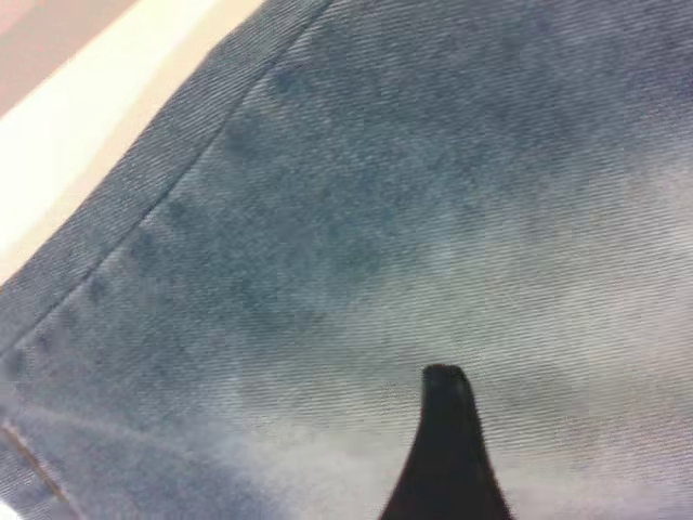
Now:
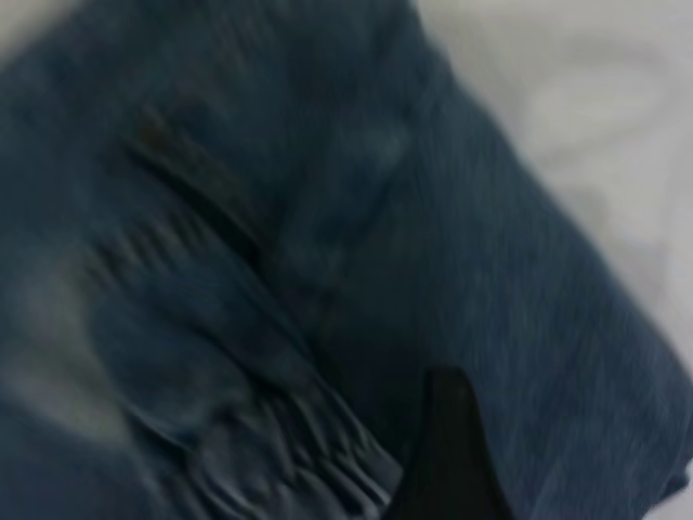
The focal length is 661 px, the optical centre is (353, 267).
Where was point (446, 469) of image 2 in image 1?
on the gripper
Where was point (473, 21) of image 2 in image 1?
out of view
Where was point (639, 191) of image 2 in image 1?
out of view
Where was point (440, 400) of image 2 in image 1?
on the gripper
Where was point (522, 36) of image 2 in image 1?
out of view
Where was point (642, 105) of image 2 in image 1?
out of view
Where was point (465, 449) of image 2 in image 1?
on the gripper
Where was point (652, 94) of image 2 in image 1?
out of view
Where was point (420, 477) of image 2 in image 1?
on the gripper
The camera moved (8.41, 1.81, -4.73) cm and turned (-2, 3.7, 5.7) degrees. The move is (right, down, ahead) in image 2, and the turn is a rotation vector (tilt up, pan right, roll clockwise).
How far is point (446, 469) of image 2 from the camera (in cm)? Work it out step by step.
In image 1: it moves with the camera, so can't triangulate
Depth by eye ~ 9.0 cm
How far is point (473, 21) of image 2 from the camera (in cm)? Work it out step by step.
In image 1: out of view, so can't triangulate
Depth by eye ~ 23.7 cm
